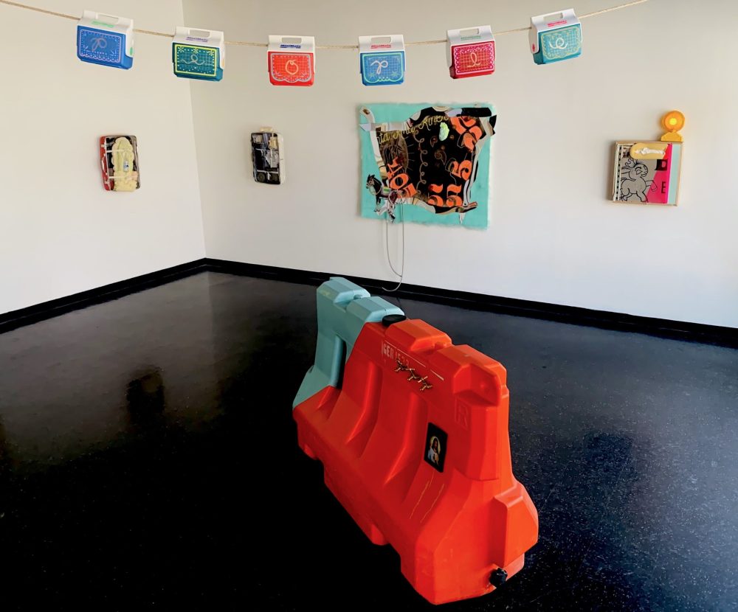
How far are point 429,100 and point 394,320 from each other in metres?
3.13

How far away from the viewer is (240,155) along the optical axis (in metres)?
6.00

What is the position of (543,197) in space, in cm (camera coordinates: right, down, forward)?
(137, -85, 468)

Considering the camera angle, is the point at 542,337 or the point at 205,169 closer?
the point at 542,337

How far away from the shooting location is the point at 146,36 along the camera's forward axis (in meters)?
5.50

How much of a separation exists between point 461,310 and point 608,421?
2.01 m

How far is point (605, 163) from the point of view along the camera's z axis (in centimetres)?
439

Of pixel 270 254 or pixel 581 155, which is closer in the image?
pixel 581 155

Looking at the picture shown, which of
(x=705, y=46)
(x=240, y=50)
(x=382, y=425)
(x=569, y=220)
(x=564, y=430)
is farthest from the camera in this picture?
(x=240, y=50)

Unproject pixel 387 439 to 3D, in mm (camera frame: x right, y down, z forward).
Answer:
(68, 501, 2242)

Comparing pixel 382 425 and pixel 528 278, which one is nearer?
pixel 382 425

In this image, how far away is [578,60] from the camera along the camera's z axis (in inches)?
170

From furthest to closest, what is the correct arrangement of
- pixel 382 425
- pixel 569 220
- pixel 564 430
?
pixel 569 220 > pixel 564 430 > pixel 382 425

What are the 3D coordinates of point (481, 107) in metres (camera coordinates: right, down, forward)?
(0.89, -1.58, 4.73)

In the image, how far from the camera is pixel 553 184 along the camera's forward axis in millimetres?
4625

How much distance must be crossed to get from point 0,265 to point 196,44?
2.66 m

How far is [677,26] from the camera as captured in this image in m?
3.96

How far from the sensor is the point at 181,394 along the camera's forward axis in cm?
344

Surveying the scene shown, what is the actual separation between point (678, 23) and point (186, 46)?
316 cm

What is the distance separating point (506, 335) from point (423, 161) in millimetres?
1663

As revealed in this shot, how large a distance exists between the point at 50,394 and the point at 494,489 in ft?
8.90

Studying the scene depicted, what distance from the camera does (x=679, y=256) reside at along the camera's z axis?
4.30 metres

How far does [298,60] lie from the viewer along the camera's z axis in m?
3.19
